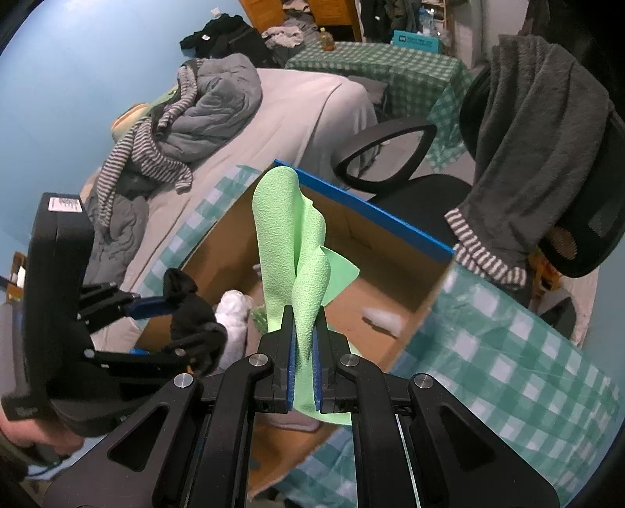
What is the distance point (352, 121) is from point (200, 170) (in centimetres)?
69.6

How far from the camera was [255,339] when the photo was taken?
0.861ft

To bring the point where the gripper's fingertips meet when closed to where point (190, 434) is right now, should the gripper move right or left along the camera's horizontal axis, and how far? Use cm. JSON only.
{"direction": "left", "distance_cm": 3.3}

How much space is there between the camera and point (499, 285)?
0.40m

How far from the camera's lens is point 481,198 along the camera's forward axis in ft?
1.48

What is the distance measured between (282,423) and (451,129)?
1467mm

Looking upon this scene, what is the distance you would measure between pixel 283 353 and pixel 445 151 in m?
1.45

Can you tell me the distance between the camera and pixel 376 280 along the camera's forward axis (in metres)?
0.29

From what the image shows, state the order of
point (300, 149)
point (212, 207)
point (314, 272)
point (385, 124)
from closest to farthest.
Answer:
point (314, 272) < point (212, 207) < point (385, 124) < point (300, 149)

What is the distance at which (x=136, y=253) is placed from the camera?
874mm

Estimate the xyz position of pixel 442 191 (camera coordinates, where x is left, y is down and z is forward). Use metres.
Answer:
(-0.366, -0.161, 0.538)

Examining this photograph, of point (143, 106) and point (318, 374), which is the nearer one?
point (318, 374)

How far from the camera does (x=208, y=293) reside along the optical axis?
0.30 metres

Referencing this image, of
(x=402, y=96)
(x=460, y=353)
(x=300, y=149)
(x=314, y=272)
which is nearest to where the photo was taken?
(x=314, y=272)

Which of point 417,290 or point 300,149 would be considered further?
point 300,149

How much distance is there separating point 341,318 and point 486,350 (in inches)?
7.61

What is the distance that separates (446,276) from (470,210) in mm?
451

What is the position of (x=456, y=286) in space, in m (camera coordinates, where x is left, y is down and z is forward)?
(-0.191, 0.041, 0.253)

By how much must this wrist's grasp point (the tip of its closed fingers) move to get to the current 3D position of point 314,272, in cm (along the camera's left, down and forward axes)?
(-0.4, -2.7, -1.5)

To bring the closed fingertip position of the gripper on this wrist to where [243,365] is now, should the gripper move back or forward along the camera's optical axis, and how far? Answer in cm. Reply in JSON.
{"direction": "back", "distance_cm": 5.4}

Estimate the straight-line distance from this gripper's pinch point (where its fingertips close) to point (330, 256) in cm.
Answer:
3.8

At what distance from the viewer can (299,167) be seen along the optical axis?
88.3cm

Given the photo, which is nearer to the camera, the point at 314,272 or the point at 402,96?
the point at 314,272

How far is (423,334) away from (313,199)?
0.21 meters

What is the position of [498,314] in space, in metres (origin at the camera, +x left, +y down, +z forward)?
(-0.244, 0.077, 0.220)

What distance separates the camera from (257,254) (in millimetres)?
341

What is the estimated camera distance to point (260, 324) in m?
0.25
